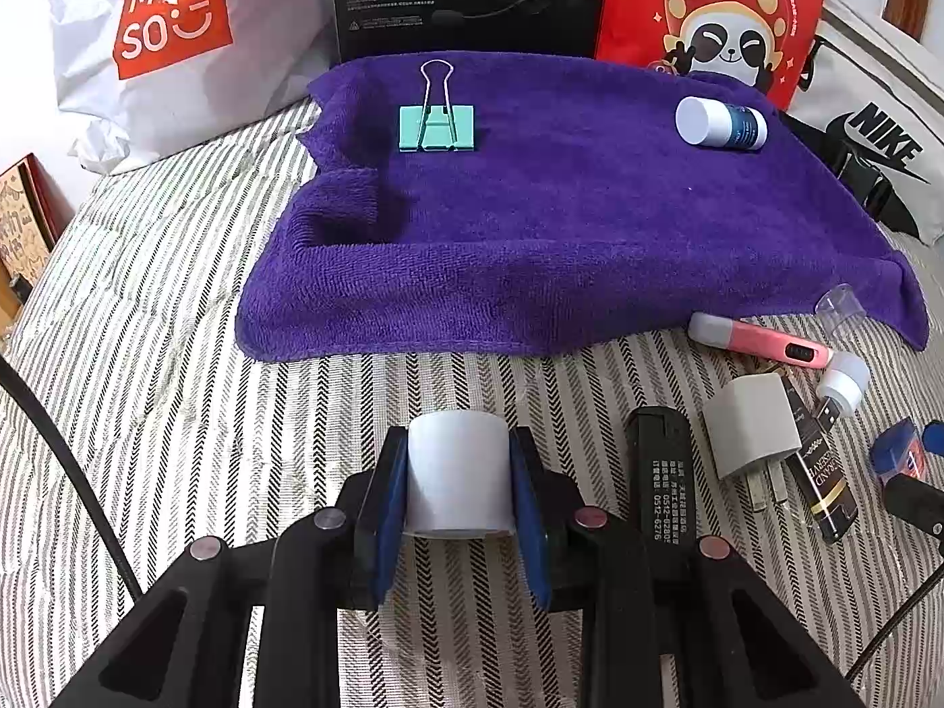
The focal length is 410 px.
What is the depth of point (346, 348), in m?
0.143
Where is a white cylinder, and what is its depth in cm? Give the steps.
Position in the image: (458, 452)
Edge pixels: (408, 474), (510, 474)
Span in pixels = 510 − 408 = 102 px
Actual span ≈ 2.6 cm
Depth = focal length × actual span / span in pixels = 410 × 2.6 / 102 = 10.5 cm
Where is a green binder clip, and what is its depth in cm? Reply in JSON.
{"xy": [429, 129], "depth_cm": 20.9}
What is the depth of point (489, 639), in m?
0.093
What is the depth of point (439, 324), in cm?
13.7
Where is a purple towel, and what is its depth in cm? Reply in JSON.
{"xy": [582, 226], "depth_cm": 18.0}
